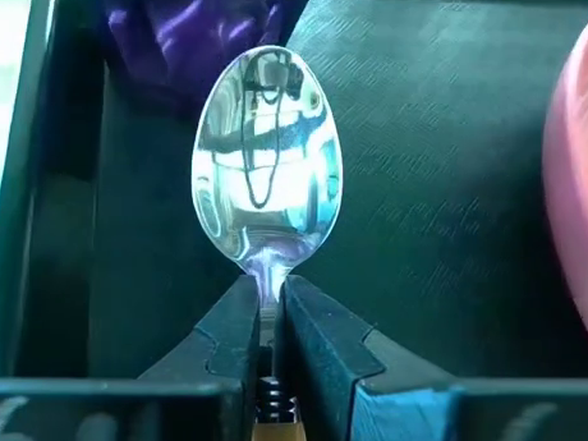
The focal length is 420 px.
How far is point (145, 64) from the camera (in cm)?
13.2
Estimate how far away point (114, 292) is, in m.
0.119
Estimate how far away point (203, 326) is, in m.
0.076
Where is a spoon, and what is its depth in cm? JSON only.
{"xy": [266, 157], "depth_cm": 10.1}
